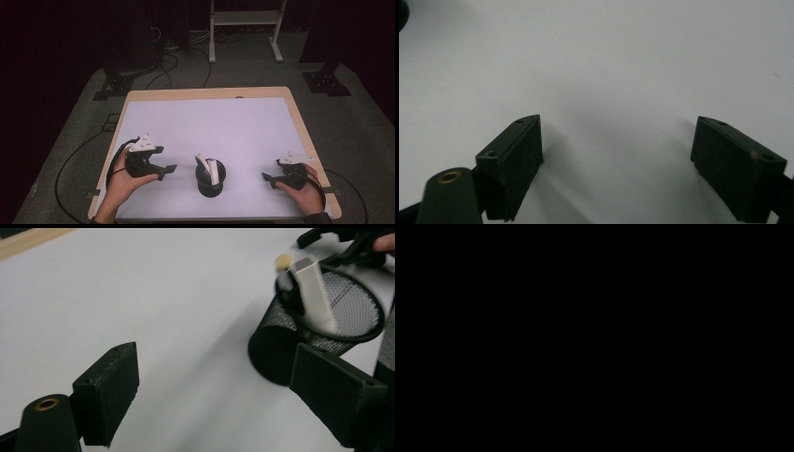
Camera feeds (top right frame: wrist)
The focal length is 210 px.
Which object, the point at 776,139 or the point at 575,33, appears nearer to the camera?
the point at 776,139

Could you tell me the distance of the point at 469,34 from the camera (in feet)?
0.475

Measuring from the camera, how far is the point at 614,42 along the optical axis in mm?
141

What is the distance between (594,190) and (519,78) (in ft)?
0.260

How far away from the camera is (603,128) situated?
110 millimetres

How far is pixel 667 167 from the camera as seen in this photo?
0.100 metres

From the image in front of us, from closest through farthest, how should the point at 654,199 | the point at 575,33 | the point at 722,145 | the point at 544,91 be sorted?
the point at 722,145
the point at 654,199
the point at 544,91
the point at 575,33

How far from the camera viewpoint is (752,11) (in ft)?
0.520

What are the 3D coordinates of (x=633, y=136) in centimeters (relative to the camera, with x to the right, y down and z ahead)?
(1.9, 1.3, 10.8)

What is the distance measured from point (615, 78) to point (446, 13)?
0.141m

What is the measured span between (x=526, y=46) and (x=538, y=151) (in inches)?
3.11

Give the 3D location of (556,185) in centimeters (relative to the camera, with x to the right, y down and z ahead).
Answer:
(-1.9, 3.4, 9.6)

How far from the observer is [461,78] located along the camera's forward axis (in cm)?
12.6

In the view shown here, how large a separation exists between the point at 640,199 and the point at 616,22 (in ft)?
0.397

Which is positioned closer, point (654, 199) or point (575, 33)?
point (654, 199)

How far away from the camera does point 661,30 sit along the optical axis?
0.148 m

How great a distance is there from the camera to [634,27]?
0.488 feet

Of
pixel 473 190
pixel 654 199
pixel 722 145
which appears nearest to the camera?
pixel 473 190

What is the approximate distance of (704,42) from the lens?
0.466 feet

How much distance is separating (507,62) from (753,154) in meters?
0.134

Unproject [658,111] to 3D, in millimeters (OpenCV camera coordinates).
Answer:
(34, 0, 115)

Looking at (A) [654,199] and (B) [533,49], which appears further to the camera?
(B) [533,49]

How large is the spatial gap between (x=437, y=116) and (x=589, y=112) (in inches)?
3.33
